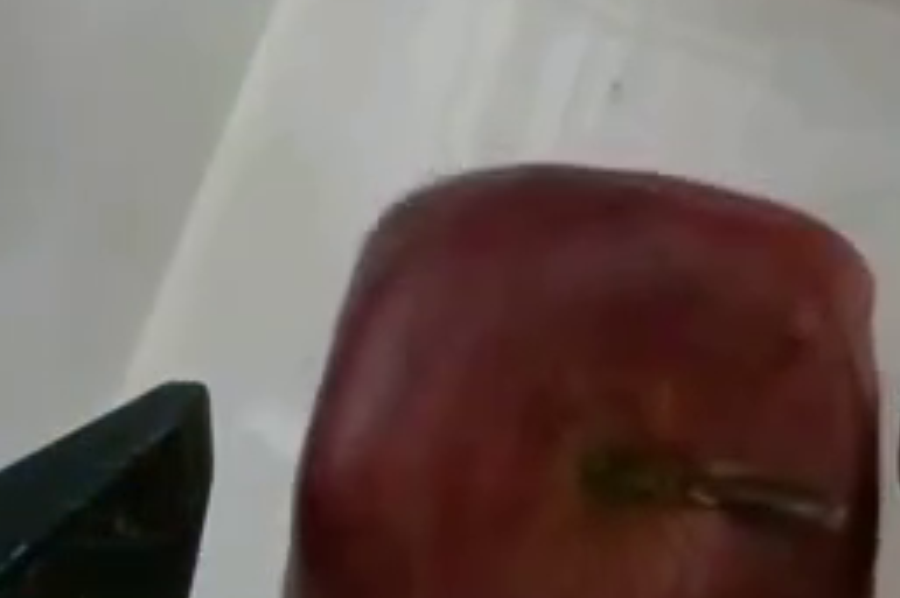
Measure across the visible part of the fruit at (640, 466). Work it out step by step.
Real span ≈ 5.0 cm
Opposite edges: (311, 434), (875, 490)
Span in pixels = sqrt((875 - 311)^2 + (490 - 434)^2) = 567 px
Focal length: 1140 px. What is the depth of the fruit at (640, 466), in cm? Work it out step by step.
Depth = focal length * real span / span in pixels = 1140 * 5.0 / 567 = 10.1 cm
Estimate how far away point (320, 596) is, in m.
0.101
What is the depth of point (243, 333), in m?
0.180
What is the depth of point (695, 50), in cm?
17.4
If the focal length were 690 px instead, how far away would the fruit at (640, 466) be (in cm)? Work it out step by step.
Depth = focal length * real span / span in pixels = 690 * 5.0 / 567 = 6.1 cm
